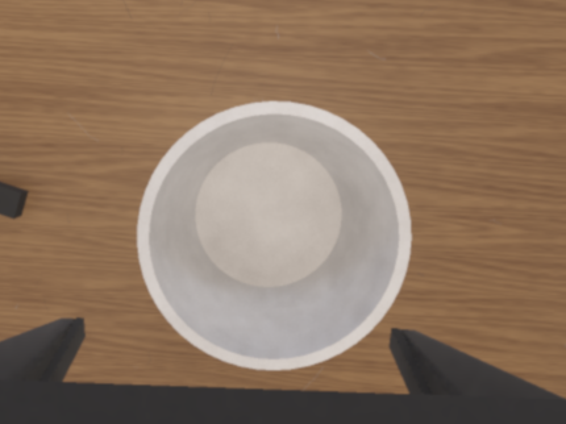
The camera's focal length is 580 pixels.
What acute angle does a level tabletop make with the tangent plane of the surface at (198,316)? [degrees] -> roughly 83 degrees
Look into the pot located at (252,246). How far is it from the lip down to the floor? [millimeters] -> roughly 67mm
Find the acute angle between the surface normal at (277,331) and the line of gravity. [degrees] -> roughly 80 degrees
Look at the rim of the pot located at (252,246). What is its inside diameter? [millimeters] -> roughly 104mm
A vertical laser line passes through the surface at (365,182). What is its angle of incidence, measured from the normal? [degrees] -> roughly 79 degrees
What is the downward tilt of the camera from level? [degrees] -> roughly 81 degrees
